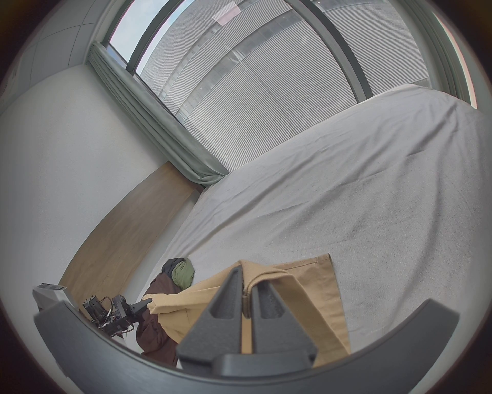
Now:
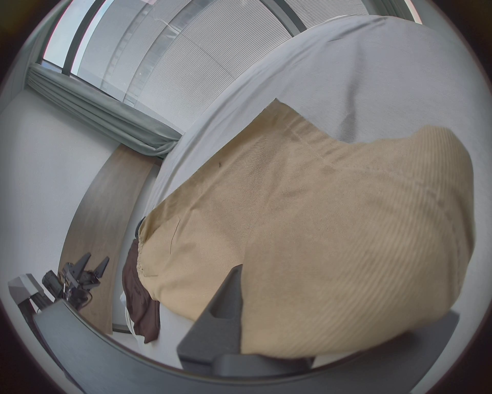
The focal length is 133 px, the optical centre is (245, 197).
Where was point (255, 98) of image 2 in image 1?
[322, 211]
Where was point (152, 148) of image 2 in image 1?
[197, 176]
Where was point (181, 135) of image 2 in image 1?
[227, 172]
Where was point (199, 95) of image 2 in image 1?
[254, 140]
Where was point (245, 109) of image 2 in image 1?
[310, 222]
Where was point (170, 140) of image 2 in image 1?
[216, 174]
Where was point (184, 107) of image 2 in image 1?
[237, 147]
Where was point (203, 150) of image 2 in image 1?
[254, 237]
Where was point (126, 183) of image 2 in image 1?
[164, 202]
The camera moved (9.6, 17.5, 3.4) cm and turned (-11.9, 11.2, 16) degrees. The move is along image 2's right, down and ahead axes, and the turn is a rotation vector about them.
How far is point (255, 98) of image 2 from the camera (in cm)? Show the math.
Same point in image 1: (322, 211)
Lens distortion: too large to triangulate
Depth: about 28.9 cm
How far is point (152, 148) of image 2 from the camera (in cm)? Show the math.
Same point in image 1: (197, 176)
Lens distortion: too large to triangulate
Depth: about 100.1 cm
